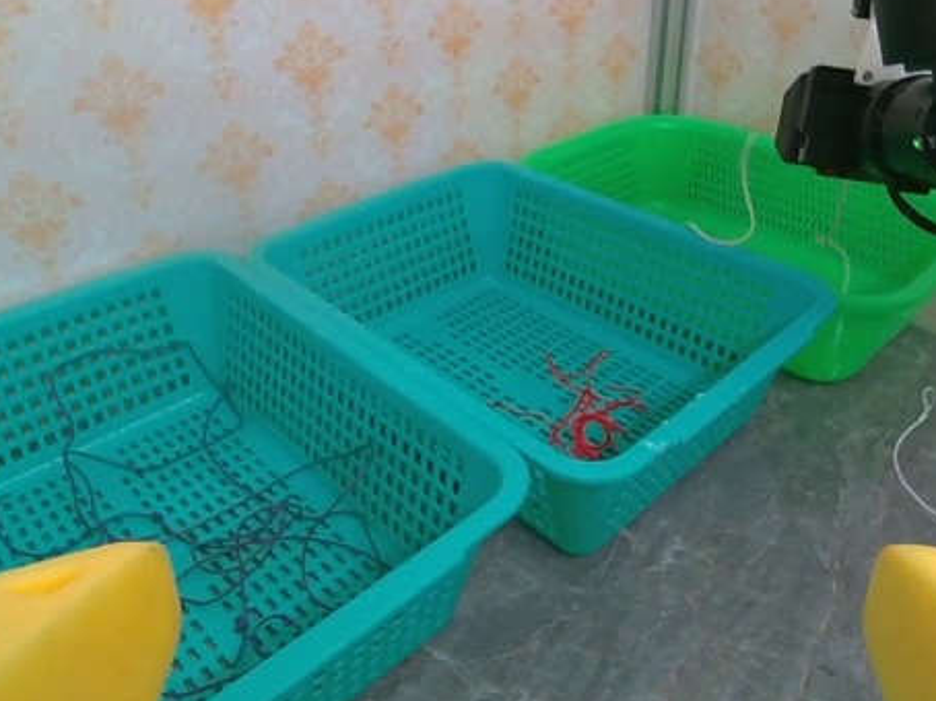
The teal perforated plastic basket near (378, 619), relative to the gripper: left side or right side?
left
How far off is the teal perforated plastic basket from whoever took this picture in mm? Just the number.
318
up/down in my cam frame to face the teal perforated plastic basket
down
